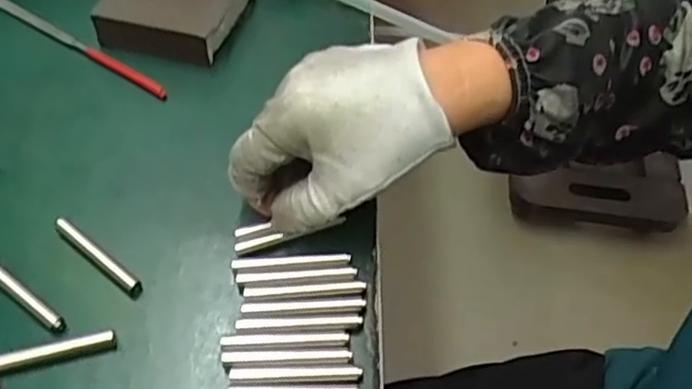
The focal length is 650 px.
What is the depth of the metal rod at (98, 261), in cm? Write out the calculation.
Opposite edges: (55, 221), (140, 293)
Real size ≈ 5.5 cm
Size in the image = √((140 - 55)² + (293 - 221)²) = 111 px
Depth = focal length · real size / size in the image = 650 · 5.5 / 111 = 32.2 cm
